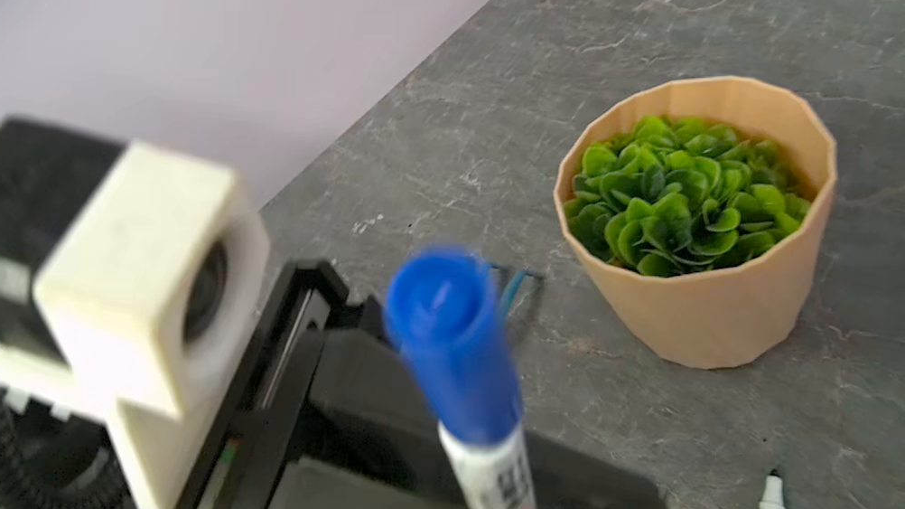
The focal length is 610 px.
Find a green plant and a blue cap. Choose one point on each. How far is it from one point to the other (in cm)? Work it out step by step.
Green plant: pixel (685, 202), depth: about 31.7 cm
Blue cap: pixel (444, 322), depth: about 7.9 cm
Difference in the image plane: about 15.6 cm
Depth difference = 31.7 - 7.9 = 23.8 cm
Straight-line distance = sqrt(difference in the image plane^2 + depth difference^2) = sqrt(15.6^2 + 23.8^2) = 28.5 cm
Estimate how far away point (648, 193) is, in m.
0.336
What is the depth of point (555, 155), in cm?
55.2
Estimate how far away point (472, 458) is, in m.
0.102
